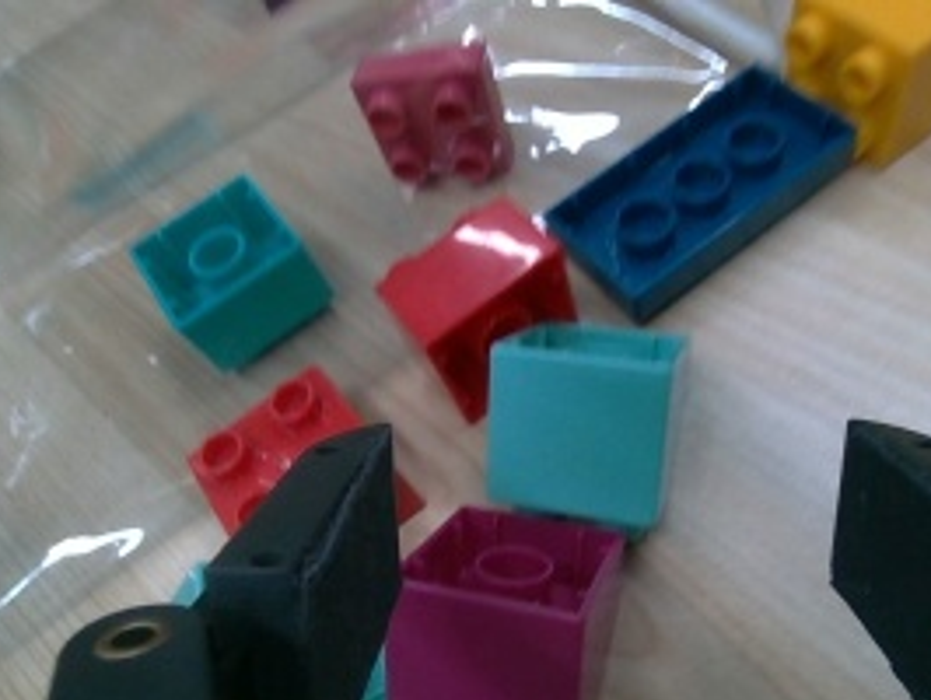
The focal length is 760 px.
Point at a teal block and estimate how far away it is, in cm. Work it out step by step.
Position in the image: (586, 379)
Endpoints: (491, 412), (668, 435)
Apparent span = √((668 - 491)² + (435 - 412)²) = 178 px
Physical span ≈ 3.1 cm
Depth = focal length × physical span / apparent span = 760 × 3.1 / 178 = 13.2 cm
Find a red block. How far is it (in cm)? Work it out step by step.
Position in the image: (477, 288)
Endpoints: (426, 349), (563, 252)
Apparent span = √((563 - 426)² + (349 - 252)²) = 168 px
Physical span ≈ 3.1 cm
Depth = focal length × physical span / apparent span = 760 × 3.1 / 168 = 14.0 cm
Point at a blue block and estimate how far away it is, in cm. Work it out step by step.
Position in the image: (680, 204)
Endpoints: (590, 271), (814, 103)
Apparent span = √((814 - 590)² + (271 - 103)²) = 280 px
Physical span ≈ 6.4 cm
Depth = focal length × physical span / apparent span = 760 × 6.4 / 280 = 17.4 cm
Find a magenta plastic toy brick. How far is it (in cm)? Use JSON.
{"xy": [505, 617], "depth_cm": 11.3}
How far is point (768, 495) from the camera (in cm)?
14.4
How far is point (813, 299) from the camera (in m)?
0.162
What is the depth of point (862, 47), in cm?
15.3
